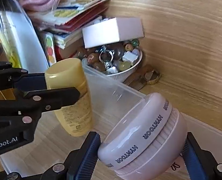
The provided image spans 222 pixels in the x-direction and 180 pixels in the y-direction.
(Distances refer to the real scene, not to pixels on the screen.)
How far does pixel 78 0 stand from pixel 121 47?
11.1 cm

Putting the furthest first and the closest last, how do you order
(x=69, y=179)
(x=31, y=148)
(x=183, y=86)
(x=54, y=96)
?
(x=183, y=86) → (x=31, y=148) → (x=54, y=96) → (x=69, y=179)

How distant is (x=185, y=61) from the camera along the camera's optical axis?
0.837ft

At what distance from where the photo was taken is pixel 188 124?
0.484 ft

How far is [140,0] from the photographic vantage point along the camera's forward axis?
0.237 metres

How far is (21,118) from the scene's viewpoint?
0.325ft

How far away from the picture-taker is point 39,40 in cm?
26.6

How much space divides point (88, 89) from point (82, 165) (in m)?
0.116

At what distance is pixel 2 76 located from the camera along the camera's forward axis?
13.9 cm

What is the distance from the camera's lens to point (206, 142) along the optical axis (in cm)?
14.4

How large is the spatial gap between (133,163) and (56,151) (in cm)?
17.0

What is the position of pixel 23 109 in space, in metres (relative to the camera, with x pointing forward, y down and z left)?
(0.108, 0.014, 0.065)

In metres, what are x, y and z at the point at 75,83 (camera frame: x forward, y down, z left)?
(0.165, -0.006, 0.036)

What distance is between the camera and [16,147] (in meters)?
0.091

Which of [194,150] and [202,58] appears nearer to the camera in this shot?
[194,150]

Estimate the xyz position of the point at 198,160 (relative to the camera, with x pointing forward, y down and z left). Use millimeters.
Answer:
(72, 37, -45)

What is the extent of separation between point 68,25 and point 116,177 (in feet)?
0.721

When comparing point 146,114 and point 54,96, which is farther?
point 54,96

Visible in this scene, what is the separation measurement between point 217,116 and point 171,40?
0.148m

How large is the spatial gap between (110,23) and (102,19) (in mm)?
96

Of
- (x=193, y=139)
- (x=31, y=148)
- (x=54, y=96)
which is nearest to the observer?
(x=193, y=139)

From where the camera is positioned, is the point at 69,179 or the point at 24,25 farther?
the point at 24,25

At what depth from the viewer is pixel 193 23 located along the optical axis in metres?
0.208
